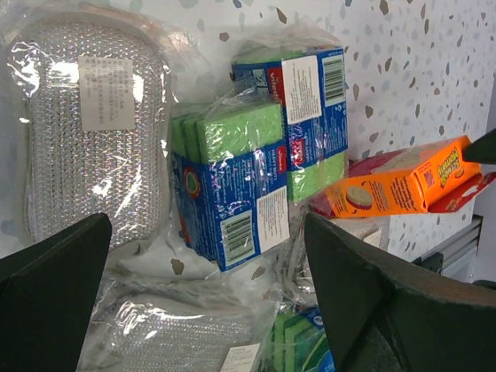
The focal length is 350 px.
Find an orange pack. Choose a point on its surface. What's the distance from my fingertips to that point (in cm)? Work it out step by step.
Where the fingertips would meet: pixel (205, 219), depth: about 14.8 cm
Orange pack: pixel (423, 178), depth: about 28.8 cm
Forward = object depth - fingertip depth = 28.8 - 14.8 = 14.0 cm
Right of the fingertips: about 17.5 cm
Down from the fingertips: about -1.0 cm
Straight-line distance = sqrt(forward^2 + right^2 + down^2) = sqrt(14.0^2 + 17.5^2 + (-1.0)^2) = 22.4 cm
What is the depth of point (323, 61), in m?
0.28
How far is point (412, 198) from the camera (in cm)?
29.0
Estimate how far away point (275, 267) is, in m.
0.38
